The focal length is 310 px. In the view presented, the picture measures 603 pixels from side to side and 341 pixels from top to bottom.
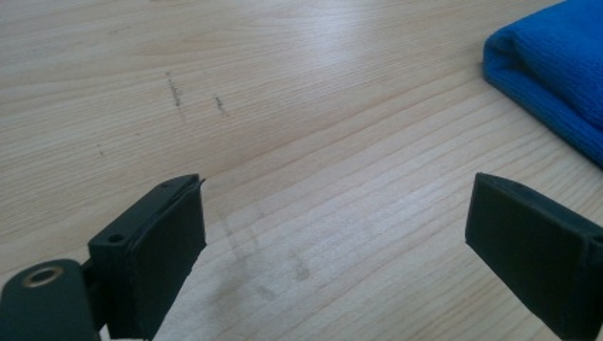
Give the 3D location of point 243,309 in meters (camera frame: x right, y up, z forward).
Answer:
(-0.022, -0.053, 0.118)

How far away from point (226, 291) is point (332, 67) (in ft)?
0.462

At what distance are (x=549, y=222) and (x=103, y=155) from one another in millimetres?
175

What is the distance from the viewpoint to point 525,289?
2.90 inches

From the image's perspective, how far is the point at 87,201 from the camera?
13.9cm

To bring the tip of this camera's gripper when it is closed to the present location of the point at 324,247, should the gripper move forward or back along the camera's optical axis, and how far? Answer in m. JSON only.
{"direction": "forward", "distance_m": 0.019}

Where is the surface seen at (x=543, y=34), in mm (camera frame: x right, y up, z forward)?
(129, 73, 164)

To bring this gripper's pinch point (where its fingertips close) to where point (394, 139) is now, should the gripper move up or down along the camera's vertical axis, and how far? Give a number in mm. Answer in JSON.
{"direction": "up", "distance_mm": 24}

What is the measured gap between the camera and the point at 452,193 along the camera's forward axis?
148 mm

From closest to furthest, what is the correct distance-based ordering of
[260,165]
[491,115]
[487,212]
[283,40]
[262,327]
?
1. [487,212]
2. [262,327]
3. [260,165]
4. [491,115]
5. [283,40]

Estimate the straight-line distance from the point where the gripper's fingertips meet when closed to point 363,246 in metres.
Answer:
0.036

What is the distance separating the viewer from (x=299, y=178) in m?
0.149

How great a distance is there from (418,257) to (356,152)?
58mm

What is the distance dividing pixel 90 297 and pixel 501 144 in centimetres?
18.6

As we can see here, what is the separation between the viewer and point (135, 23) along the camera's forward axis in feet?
0.681

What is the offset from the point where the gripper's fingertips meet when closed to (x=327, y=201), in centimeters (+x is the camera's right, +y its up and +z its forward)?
(0.2, -0.7, 3.0)

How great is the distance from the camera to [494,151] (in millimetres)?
162

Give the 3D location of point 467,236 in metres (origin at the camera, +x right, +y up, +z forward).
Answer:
(0.050, -0.020, 0.093)

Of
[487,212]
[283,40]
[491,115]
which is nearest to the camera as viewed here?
[487,212]

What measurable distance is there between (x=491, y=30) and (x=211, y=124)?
0.205 m

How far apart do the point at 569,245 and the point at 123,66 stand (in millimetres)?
219

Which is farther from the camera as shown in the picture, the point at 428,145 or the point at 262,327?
the point at 428,145

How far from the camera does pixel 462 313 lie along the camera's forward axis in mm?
120

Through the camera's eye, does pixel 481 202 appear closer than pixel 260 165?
Yes

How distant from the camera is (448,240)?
13.6 cm

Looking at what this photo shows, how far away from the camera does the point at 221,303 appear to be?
0.391 ft

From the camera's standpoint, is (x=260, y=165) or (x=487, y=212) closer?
(x=487, y=212)
